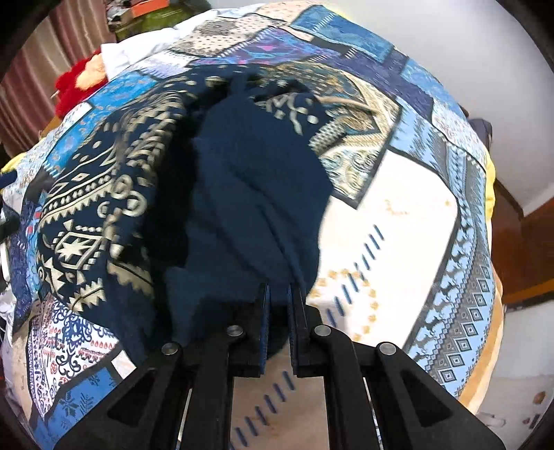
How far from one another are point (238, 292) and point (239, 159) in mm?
81

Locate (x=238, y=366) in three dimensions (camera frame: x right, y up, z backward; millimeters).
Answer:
(-14, -45, -61)

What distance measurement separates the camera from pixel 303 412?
0.100 metres

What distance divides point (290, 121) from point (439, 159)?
0.189 m

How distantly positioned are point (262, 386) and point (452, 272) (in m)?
0.173

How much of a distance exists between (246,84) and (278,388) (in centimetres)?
25.5

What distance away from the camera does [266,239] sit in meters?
0.121

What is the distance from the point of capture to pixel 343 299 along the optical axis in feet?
0.453

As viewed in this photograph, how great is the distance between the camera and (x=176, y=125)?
12.7 centimetres

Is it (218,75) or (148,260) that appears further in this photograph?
(218,75)

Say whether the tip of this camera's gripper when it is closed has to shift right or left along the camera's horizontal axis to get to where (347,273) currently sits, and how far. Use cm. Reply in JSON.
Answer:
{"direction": "right", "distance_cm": 4.8}

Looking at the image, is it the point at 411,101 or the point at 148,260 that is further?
the point at 411,101

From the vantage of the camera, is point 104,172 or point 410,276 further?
point 410,276

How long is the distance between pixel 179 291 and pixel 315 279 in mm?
85

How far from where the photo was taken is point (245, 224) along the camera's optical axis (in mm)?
119

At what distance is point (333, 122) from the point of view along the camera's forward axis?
17.2cm

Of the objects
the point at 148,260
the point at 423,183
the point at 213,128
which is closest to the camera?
the point at 148,260

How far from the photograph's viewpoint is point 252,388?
0.342 ft

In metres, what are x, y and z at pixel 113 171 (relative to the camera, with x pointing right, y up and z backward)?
(-0.118, 0.044, -0.113)

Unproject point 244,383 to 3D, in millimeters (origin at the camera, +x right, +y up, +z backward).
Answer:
(-21, -92, -105)

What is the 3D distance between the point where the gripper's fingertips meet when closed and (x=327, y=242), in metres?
0.053

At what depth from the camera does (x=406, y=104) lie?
0.732ft

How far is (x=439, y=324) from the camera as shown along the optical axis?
12.3cm

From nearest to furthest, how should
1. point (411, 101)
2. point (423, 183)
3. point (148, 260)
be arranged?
point (148, 260) < point (423, 183) < point (411, 101)

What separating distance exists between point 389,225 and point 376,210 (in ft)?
0.056

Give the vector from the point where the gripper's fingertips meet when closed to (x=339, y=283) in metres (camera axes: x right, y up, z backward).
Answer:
(0.041, 0.001, -0.013)

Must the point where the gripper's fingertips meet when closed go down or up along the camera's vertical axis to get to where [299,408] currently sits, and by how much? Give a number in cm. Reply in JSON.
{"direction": "down", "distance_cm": 7.4}
